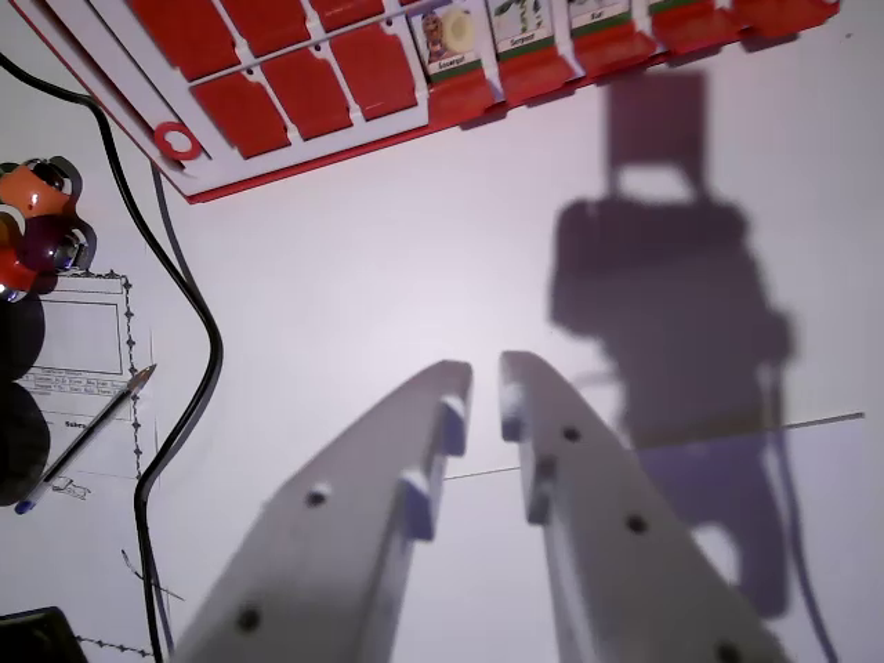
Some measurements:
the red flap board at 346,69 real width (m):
0.027
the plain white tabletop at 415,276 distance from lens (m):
0.243
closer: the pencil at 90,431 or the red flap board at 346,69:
red flap board
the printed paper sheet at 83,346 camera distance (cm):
27.8
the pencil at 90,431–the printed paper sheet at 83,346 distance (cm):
5.1
